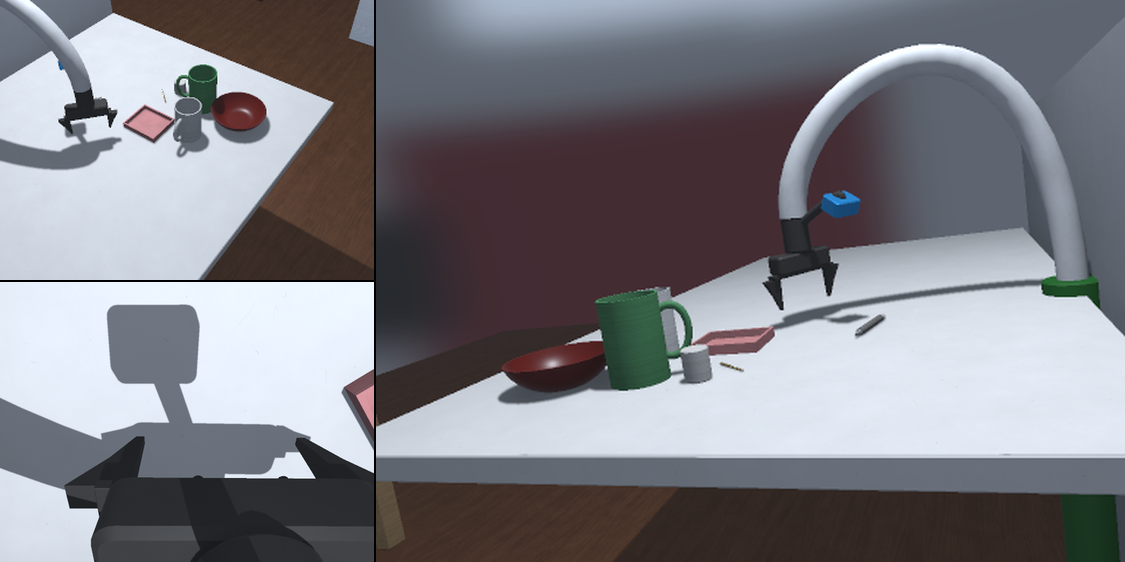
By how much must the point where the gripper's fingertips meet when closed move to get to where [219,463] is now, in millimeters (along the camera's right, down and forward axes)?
(5, 22, 48)

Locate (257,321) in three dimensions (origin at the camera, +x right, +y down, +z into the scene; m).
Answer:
(0.042, -0.060, 0.159)

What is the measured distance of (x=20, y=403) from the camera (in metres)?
0.187

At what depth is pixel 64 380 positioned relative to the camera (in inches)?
7.02

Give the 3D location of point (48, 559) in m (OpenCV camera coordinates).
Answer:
(-0.141, 0.140, 0.269)

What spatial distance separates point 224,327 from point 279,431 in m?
0.085

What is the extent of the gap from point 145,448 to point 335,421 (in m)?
0.140

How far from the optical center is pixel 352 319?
0.517 ft

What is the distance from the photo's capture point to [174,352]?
16.8 centimetres

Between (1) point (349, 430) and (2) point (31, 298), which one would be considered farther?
(1) point (349, 430)

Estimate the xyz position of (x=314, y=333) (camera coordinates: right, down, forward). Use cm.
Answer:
(7.8, -5.4, 16.2)

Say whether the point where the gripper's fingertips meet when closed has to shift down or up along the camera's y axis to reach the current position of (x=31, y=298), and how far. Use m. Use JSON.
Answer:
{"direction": "up", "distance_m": 0.084}

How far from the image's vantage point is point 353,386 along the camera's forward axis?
172 millimetres

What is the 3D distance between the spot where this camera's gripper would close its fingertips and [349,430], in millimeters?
103

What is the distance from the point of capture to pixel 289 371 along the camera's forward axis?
0.173 meters

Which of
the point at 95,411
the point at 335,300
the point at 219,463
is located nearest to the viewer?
the point at 335,300

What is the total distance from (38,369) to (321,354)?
0.601 feet

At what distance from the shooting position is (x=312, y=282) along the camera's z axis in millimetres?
149

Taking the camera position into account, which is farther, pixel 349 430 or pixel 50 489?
pixel 50 489

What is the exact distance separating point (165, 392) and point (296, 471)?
0.123 meters

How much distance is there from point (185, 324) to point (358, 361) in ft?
0.369

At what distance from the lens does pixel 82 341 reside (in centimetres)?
16.6

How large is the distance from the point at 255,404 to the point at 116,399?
0.097m

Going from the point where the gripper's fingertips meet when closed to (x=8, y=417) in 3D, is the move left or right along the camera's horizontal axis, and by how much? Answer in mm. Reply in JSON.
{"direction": "left", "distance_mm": 150}

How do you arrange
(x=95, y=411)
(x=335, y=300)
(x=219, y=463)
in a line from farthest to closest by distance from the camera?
1. (x=219, y=463)
2. (x=95, y=411)
3. (x=335, y=300)

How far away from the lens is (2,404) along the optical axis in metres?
0.188
